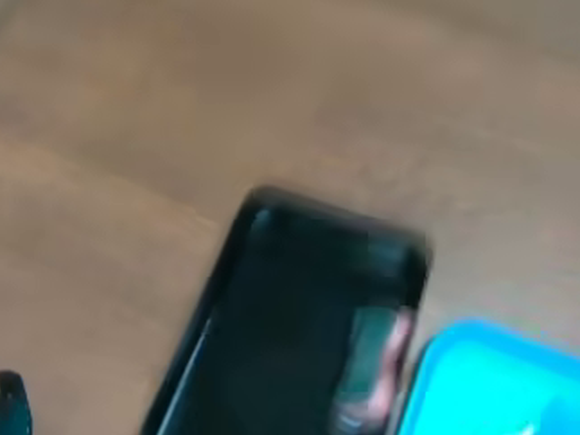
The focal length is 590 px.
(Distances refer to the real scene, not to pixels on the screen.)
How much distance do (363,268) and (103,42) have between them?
41.3 centimetres

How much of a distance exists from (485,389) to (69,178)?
1.490 ft

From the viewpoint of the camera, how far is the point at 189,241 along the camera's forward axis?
0.578 meters

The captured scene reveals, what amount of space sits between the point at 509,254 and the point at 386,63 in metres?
0.273

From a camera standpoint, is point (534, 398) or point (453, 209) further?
point (453, 209)

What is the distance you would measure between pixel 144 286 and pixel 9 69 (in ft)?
1.051

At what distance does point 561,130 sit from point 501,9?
0.553 ft

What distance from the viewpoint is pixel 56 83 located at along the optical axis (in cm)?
66.5

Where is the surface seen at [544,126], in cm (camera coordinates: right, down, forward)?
(29.8, -10.6, 66.5)

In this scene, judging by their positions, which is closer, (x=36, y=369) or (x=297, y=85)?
(x=36, y=369)

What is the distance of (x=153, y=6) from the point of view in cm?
72.9

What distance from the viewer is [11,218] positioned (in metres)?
0.583

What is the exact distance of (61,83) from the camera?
665mm

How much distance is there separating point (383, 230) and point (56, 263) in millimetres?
318

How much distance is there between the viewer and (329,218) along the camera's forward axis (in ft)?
1.935

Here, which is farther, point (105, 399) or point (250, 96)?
point (250, 96)

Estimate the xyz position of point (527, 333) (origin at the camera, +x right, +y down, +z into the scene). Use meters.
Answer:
(0.225, 0.110, 0.546)

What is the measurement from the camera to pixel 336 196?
0.609 m

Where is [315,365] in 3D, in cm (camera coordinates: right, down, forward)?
(2.3, 13.1, 52.2)

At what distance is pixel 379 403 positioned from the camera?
18.64 inches

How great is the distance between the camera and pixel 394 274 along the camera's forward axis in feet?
1.855
